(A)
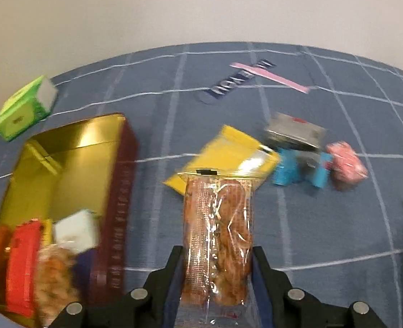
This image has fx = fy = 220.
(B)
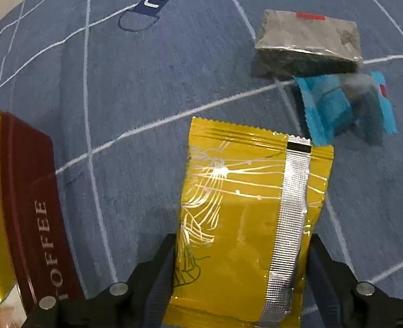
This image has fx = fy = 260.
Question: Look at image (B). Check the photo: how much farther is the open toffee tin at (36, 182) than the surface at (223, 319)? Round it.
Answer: Approx. 4 centimetres

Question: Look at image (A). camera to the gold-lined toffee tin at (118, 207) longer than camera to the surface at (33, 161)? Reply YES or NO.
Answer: NO

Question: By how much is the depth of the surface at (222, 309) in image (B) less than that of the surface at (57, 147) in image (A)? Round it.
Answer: 18 centimetres

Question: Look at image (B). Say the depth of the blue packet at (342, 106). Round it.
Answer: Approx. 11 centimetres

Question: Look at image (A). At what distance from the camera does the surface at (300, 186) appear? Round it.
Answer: Approx. 21 centimetres

